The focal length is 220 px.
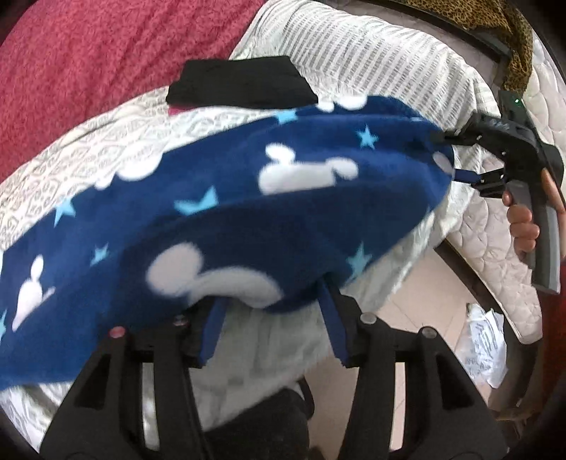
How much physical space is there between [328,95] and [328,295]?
488mm

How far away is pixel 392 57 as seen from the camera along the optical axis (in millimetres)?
298

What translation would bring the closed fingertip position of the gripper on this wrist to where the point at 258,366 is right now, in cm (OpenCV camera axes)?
(-1.2, 6.6, 0.2)

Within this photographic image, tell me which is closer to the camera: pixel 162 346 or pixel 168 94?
pixel 162 346

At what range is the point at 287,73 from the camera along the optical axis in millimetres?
391

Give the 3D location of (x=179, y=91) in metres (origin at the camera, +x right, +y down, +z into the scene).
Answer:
(-0.185, -0.261, 0.332)

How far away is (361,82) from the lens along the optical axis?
37.2 cm

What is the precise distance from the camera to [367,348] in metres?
0.062

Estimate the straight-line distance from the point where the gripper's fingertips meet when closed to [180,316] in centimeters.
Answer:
6.5

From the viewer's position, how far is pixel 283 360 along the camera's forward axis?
140 millimetres

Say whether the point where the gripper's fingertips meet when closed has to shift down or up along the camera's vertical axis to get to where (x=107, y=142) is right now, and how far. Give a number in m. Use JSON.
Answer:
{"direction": "up", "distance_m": 0.189}

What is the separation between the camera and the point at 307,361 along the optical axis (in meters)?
0.146

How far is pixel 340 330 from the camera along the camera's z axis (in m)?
0.076

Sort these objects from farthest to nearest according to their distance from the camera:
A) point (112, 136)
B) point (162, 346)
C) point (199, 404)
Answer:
1. point (112, 136)
2. point (199, 404)
3. point (162, 346)

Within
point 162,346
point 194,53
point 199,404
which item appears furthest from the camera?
point 194,53

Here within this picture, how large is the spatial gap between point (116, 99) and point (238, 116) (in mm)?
329

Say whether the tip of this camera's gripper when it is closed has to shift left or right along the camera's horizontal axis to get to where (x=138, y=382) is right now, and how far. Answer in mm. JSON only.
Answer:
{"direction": "left", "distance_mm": 51}

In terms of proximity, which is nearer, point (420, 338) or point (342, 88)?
point (420, 338)

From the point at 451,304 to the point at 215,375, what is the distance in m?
0.873

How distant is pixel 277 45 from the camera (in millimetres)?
435

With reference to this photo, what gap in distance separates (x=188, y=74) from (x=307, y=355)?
53.9 centimetres

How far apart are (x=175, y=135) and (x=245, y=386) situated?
1.100 ft

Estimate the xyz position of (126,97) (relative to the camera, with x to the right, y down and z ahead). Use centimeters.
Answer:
(-34.6, -30.1, 35.4)

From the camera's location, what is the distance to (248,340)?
138mm

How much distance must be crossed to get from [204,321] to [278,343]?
84 mm

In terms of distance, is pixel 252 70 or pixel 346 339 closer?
pixel 346 339

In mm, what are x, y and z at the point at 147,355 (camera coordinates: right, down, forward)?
(-48, 48, 60)
